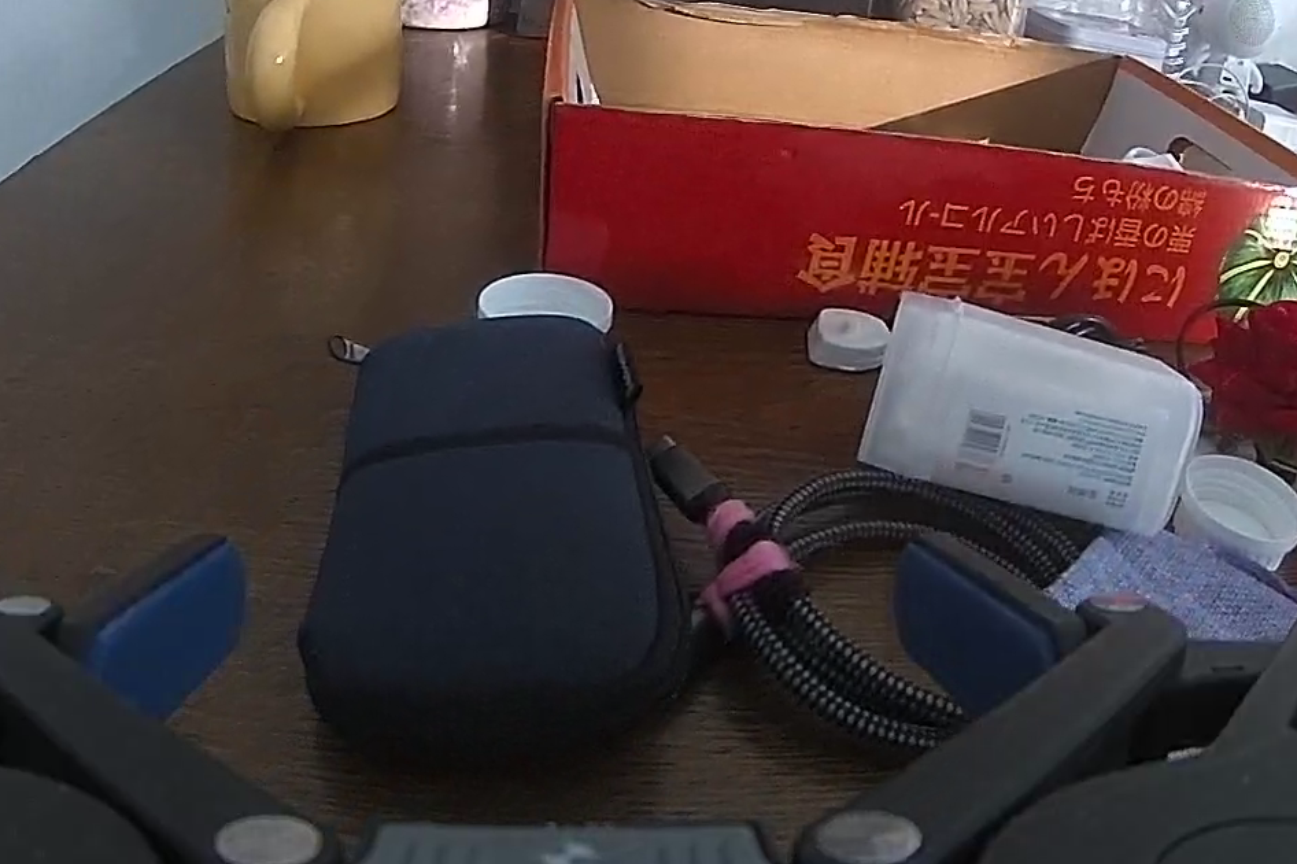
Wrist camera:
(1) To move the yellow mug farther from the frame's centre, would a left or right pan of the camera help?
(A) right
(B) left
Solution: A
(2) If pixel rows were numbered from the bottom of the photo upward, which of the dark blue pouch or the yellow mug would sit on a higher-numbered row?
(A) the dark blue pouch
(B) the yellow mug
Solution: B
